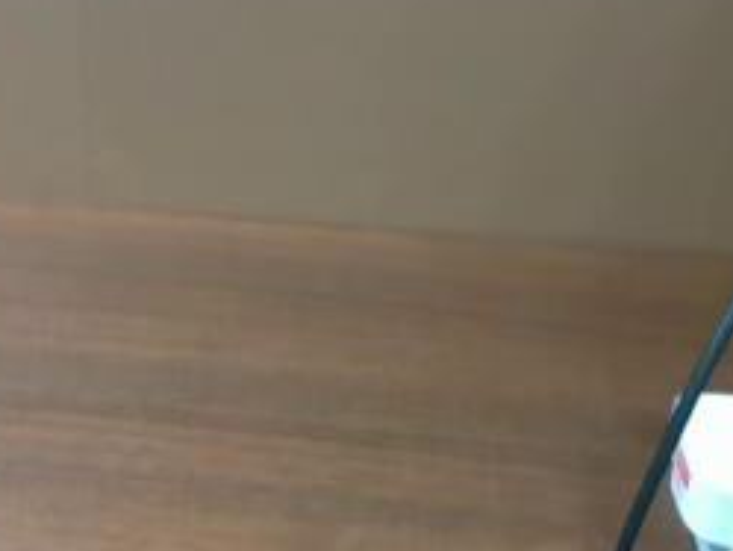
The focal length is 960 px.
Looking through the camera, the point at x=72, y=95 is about 620 mm away.
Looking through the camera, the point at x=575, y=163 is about 619 mm away.
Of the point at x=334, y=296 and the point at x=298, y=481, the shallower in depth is the point at x=298, y=481.
